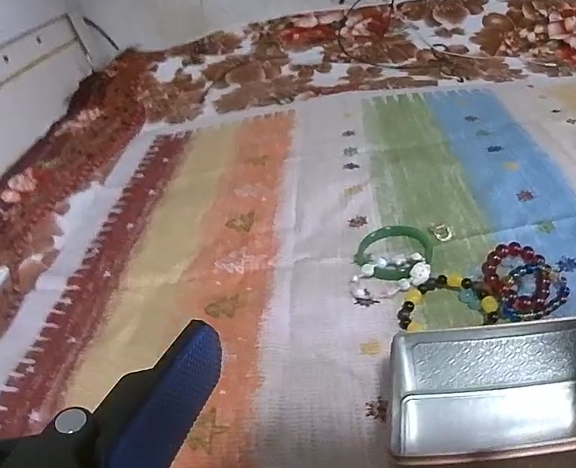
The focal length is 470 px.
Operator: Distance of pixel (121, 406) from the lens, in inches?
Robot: 3.4
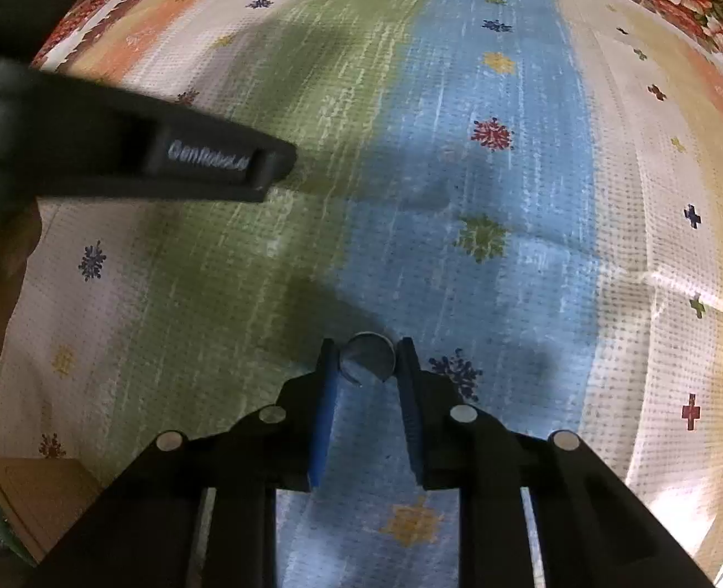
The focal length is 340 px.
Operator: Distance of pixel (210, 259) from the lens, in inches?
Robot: 5.6
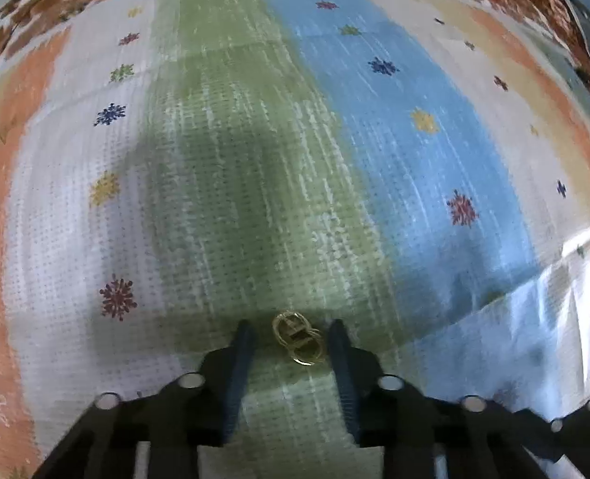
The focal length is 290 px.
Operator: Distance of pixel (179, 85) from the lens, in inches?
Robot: 6.2
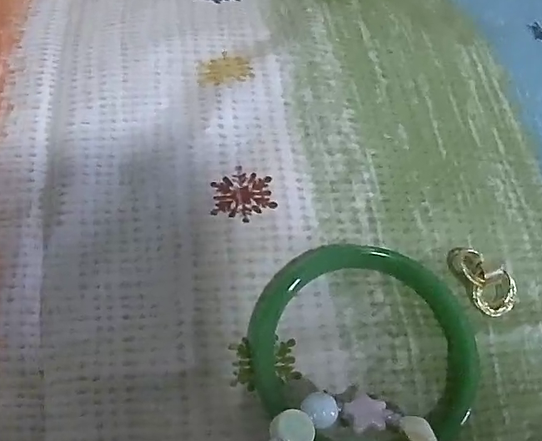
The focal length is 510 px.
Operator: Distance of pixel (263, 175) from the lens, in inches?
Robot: 7.2
